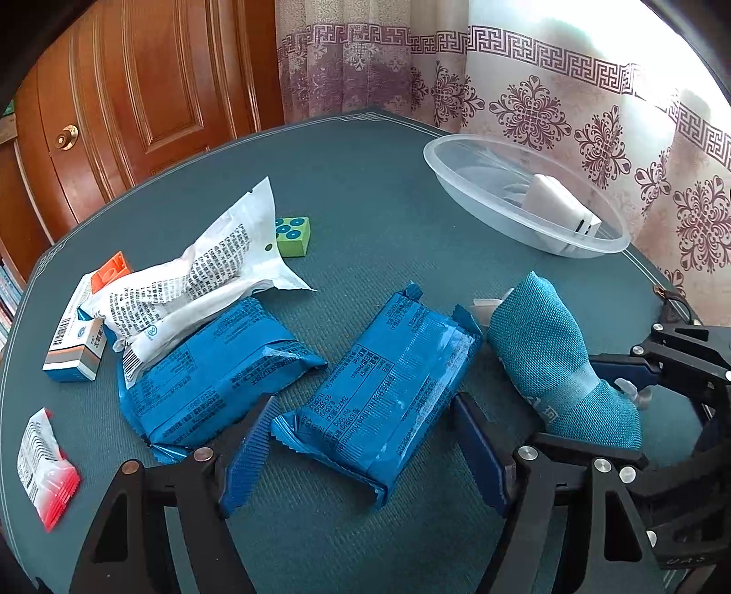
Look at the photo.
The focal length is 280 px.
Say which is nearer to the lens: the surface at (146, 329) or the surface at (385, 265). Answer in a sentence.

From the camera's viewpoint, the closer of the surface at (146, 329) and the surface at (385, 265) is the surface at (146, 329).

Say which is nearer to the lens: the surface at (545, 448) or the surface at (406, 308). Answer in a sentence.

From the camera's viewpoint, the closer of the surface at (545, 448) and the surface at (406, 308) is the surface at (545, 448).

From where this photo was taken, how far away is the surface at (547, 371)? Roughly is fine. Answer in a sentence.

Looking through the camera, the surface at (547, 371) is about 0.10 metres away.

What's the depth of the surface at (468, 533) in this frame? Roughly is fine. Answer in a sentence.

The surface at (468, 533) lies at roughly 0.08 metres from the camera.

